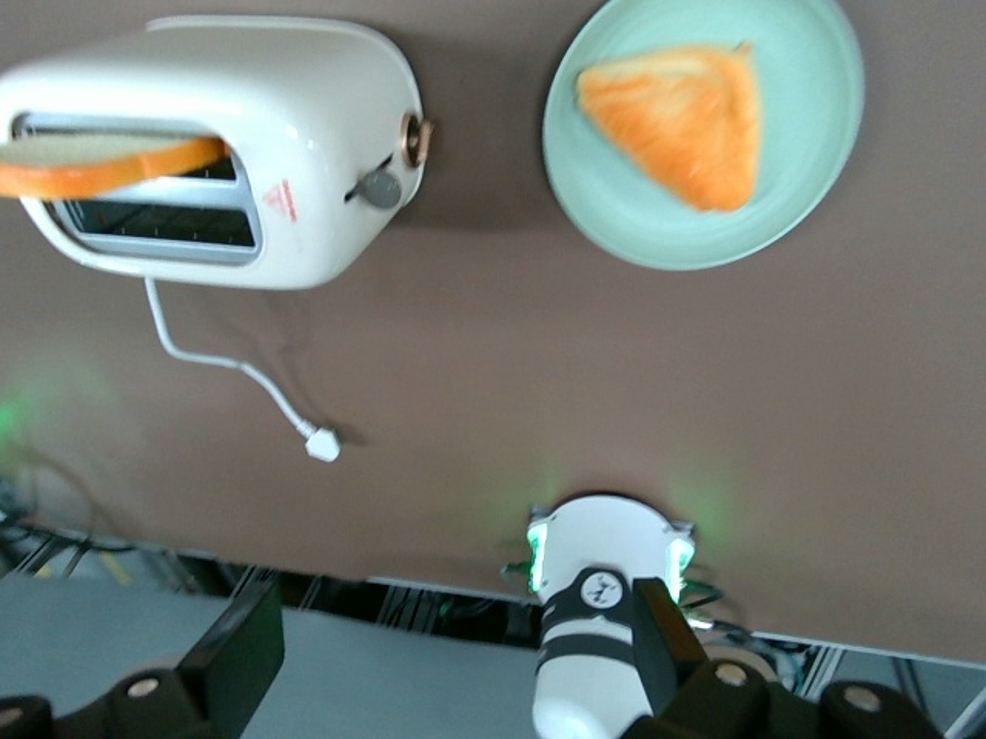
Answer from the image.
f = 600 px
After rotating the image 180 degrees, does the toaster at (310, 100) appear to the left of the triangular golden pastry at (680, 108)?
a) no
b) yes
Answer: a)
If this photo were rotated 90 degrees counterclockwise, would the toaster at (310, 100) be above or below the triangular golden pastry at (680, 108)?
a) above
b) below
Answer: b)
